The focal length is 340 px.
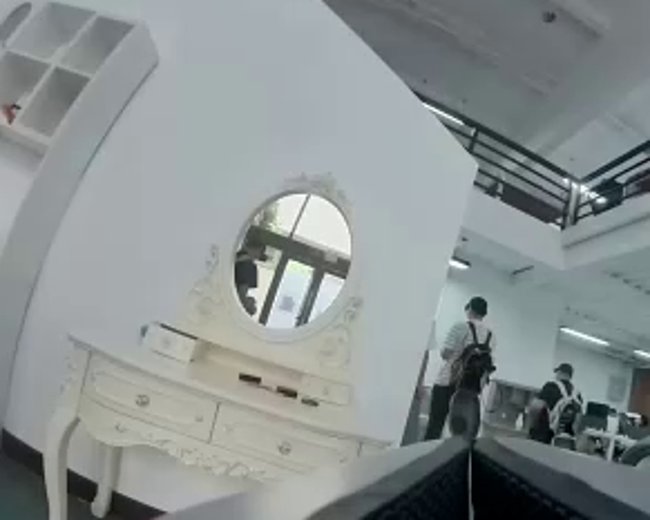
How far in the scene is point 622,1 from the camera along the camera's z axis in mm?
1883

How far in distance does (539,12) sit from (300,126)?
3108 millimetres

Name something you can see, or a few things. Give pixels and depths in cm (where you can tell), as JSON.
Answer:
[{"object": "oval mirror", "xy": [295, 260]}, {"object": "white vanity", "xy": [206, 411], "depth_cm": 72.2}]

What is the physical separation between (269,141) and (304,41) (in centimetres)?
47.6

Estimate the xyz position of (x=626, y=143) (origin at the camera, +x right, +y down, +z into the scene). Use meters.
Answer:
(3.323, -1.470, 2.739)

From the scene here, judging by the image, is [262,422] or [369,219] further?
[369,219]

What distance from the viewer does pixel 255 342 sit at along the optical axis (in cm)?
110.3

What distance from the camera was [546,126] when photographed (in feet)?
10.196

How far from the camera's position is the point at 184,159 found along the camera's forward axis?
125.6 centimetres

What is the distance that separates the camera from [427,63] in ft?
11.901

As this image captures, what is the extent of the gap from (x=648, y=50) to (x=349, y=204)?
3.161 m

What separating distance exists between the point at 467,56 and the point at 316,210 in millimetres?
3360

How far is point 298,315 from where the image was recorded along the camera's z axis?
3.755 ft

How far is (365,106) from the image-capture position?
1.252 meters

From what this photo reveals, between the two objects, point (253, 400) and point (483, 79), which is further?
point (483, 79)

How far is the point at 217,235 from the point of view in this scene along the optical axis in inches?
47.62

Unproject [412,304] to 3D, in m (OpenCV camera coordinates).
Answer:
(0.285, 0.151, 1.112)
